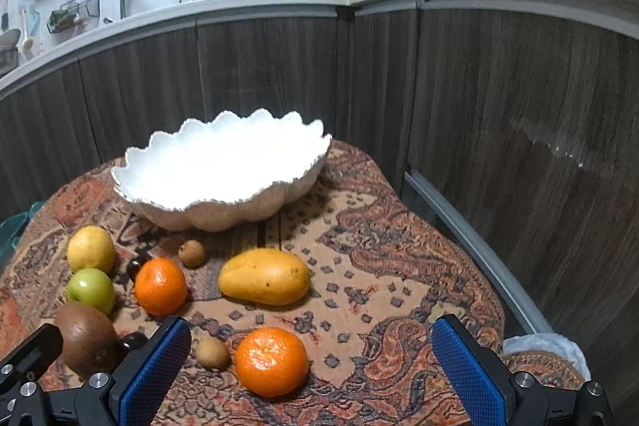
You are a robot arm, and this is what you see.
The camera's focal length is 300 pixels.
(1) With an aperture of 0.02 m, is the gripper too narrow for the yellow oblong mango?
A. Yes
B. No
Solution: A
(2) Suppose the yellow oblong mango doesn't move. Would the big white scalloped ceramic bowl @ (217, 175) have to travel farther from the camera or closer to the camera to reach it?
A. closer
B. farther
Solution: A
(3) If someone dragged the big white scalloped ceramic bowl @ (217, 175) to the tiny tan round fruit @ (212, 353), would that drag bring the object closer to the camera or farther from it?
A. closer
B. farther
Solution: A
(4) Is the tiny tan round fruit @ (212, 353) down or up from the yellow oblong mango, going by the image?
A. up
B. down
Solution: B
